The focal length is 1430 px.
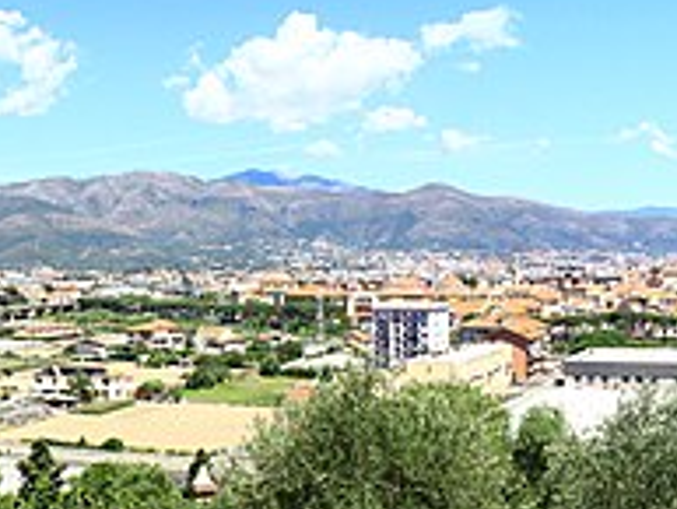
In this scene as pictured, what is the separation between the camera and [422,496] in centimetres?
1379

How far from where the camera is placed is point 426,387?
48.7 ft

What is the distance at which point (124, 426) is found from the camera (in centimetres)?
5526

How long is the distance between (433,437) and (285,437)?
54.0 inches

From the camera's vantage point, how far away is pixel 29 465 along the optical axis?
3518 cm

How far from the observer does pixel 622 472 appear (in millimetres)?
16777

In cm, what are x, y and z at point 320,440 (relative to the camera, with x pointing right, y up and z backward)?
(-26, -175, -1373)

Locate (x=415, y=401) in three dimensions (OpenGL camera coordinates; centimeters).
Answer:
(62, -141, -1412)

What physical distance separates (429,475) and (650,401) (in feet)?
18.3

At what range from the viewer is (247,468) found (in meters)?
14.6

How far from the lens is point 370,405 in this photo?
13843mm

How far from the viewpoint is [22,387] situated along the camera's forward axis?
231ft

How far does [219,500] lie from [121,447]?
3520cm

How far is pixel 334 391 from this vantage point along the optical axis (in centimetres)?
1406

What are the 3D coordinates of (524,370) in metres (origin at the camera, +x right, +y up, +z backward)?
(8.82, -5.98, -77.38)
